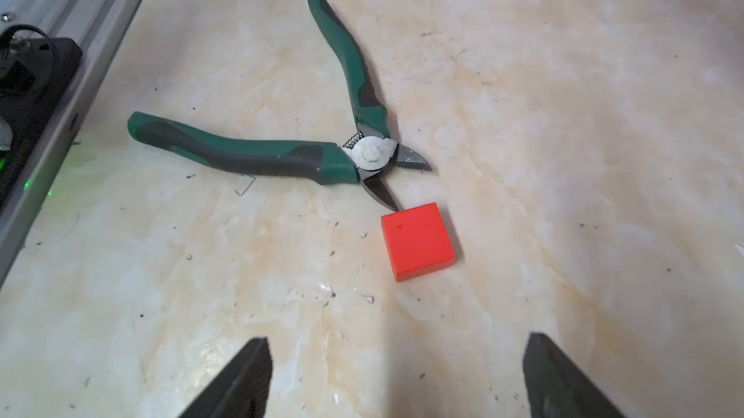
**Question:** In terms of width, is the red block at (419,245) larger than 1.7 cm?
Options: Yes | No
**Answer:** Yes

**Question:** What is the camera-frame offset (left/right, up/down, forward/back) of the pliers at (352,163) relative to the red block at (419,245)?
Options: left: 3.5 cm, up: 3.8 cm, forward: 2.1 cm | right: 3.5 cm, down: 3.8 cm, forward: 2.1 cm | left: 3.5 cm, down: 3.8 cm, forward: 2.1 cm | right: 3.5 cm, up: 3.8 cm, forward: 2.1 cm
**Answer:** left: 3.5 cm, up: 3.8 cm, forward: 2.1 cm

